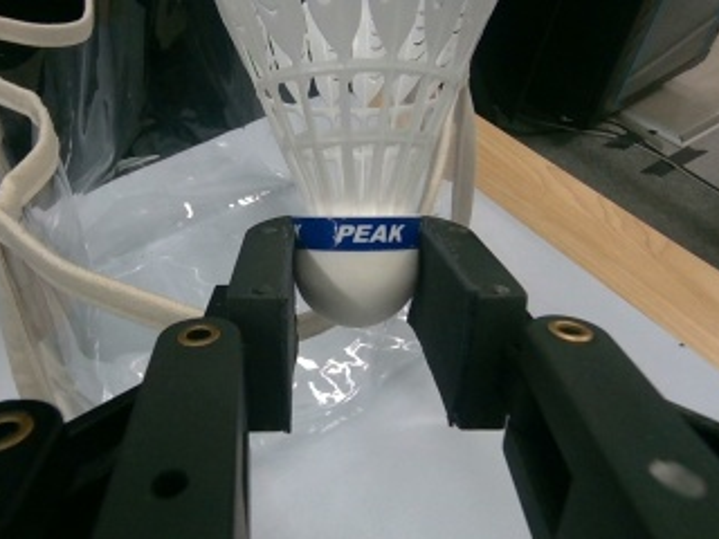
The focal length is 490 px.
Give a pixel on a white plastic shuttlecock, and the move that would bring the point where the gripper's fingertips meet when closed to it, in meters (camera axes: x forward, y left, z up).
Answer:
[356, 169], offset (-0.014, 0.001, 0.027)

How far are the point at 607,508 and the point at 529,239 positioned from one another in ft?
1.216

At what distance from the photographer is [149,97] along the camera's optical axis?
34.2cm

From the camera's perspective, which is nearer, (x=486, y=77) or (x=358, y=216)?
(x=358, y=216)

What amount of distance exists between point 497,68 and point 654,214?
0.668 metres

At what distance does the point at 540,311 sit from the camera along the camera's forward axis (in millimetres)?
361

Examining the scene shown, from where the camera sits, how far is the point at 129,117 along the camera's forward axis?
33.6cm

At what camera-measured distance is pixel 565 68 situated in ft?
4.987

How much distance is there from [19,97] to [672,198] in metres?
1.601

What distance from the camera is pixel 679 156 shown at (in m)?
1.537

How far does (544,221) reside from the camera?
1.463 feet

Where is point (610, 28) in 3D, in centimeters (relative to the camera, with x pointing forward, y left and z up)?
(137.5, -67.7, 65.7)

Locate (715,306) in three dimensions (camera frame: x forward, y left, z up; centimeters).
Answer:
(38.9, -26.8, -2.8)

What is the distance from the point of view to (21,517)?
0.047 m

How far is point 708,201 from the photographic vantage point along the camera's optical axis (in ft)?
4.659

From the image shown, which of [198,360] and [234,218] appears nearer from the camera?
[198,360]

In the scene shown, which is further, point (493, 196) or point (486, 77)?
point (486, 77)

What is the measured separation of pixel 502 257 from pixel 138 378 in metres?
0.284
